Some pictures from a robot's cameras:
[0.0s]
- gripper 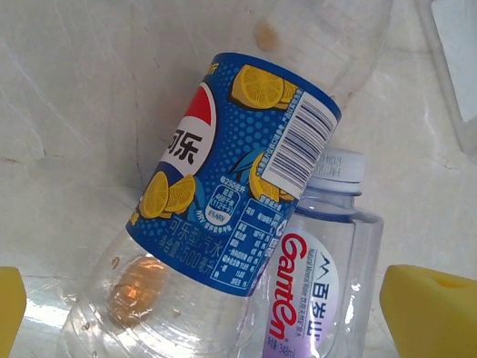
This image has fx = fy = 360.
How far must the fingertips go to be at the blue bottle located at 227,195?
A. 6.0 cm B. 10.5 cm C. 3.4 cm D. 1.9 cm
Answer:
C
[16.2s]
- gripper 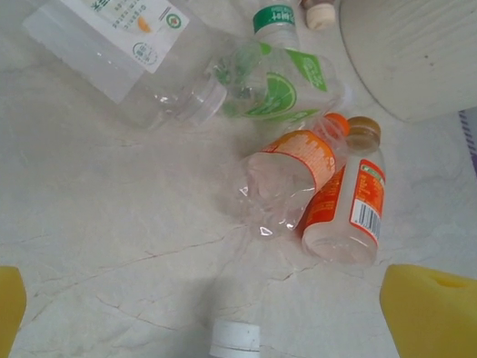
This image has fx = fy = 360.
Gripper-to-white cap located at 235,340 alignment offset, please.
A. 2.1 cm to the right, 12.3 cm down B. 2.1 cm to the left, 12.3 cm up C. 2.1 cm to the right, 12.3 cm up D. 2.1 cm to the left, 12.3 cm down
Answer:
A
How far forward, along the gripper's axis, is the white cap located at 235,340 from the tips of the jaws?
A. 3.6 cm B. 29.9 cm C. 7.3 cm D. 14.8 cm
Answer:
C
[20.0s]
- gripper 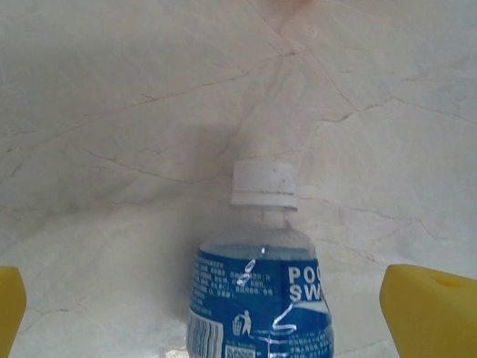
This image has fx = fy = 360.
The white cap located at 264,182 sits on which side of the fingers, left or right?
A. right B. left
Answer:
A
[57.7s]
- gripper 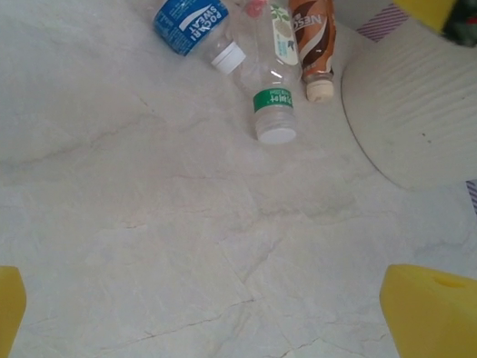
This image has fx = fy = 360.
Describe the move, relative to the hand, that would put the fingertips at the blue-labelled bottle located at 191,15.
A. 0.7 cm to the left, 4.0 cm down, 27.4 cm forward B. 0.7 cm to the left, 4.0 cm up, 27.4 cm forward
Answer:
B
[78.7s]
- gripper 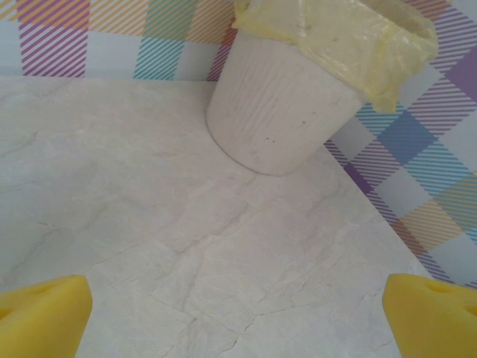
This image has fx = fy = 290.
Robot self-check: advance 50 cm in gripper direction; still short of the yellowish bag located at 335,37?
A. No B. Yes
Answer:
A
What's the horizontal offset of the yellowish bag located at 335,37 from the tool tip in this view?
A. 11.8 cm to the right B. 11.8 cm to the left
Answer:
A
